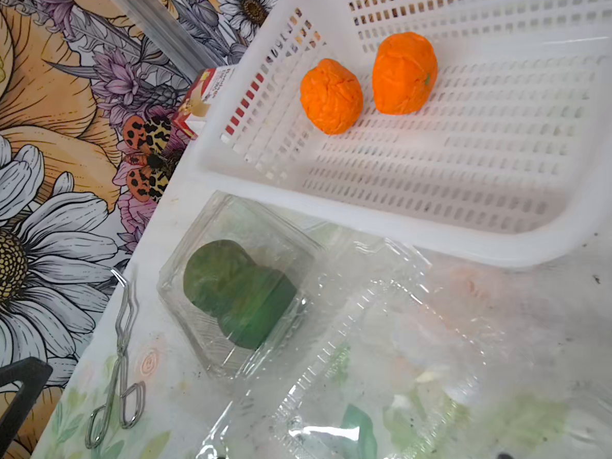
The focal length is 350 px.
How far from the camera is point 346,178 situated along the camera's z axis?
375mm

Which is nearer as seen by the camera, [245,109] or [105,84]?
[245,109]

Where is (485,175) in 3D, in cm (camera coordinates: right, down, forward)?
(14.8, -4.1, 27.2)

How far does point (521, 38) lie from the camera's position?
307 mm

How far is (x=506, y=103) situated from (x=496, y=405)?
0.773 ft

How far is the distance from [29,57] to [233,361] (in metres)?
0.54

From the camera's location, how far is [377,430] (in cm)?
23.4

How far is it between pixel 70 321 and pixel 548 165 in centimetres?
71.1

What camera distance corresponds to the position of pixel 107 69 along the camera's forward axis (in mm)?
662

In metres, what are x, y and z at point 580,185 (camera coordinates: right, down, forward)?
(0.116, -0.017, 0.132)

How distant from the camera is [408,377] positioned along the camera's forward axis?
237mm

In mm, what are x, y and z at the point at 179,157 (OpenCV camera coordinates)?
(-234, -123, 730)

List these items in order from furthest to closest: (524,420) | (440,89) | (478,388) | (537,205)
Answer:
(440,89) > (537,205) > (478,388) > (524,420)

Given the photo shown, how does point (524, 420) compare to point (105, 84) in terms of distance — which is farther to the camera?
point (105, 84)

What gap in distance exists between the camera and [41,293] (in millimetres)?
608

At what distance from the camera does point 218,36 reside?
28.39 inches

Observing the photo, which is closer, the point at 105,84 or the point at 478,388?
the point at 478,388

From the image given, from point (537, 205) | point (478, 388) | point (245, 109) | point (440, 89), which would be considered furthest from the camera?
point (245, 109)

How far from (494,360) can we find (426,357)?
0.05 meters

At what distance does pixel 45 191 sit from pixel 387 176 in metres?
0.55

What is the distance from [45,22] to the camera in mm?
616

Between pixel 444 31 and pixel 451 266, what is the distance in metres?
0.23

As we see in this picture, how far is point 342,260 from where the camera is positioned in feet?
1.07
